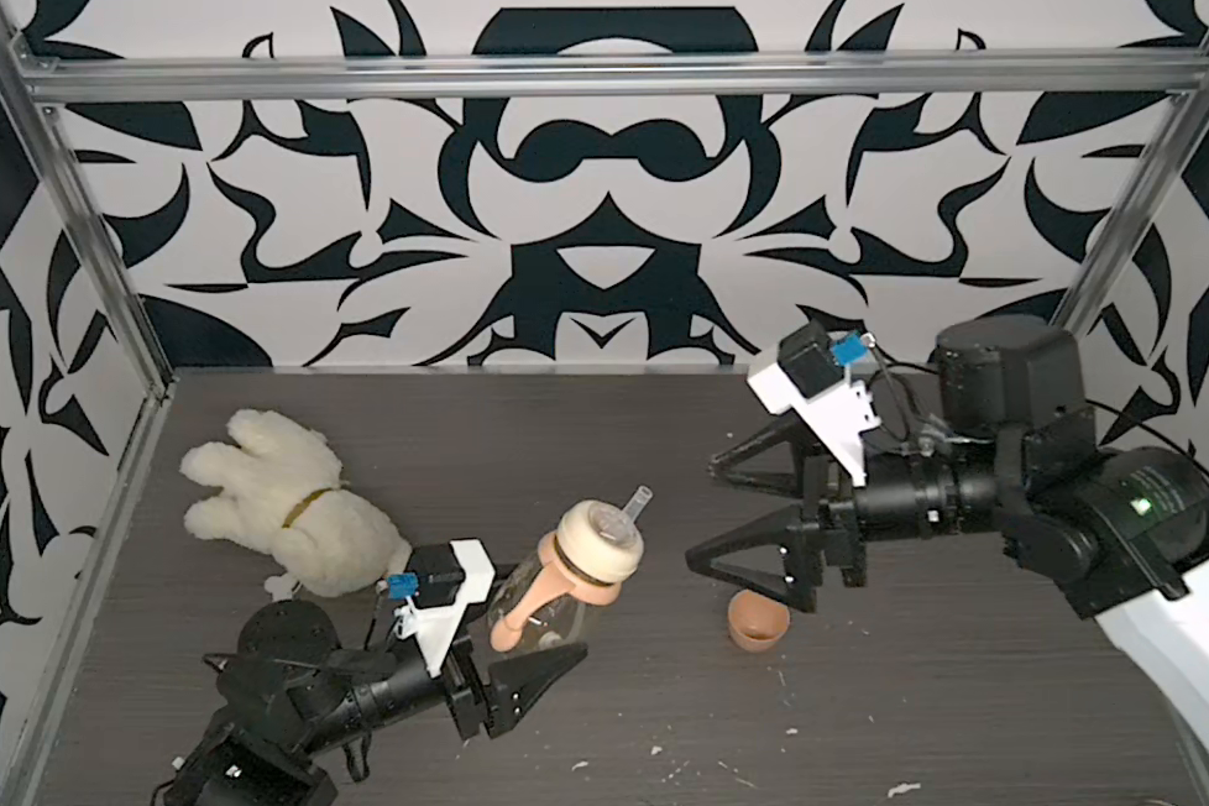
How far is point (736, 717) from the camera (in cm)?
93.4
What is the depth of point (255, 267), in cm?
114.2
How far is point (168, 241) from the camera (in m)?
1.119
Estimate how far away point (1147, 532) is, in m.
0.449
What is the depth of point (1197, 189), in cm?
101.5
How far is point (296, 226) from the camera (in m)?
1.102
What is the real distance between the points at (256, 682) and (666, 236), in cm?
78.4
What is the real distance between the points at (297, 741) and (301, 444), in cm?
53.9
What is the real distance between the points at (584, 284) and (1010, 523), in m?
0.751
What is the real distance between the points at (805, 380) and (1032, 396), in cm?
11.5
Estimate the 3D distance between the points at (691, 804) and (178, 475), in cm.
62.0
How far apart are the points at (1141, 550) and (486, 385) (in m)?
0.918
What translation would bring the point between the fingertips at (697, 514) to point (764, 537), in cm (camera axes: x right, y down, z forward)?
2.7, 0.9, -7.5
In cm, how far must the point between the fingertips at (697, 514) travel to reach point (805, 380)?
12.2
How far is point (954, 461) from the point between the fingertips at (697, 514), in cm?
15.7
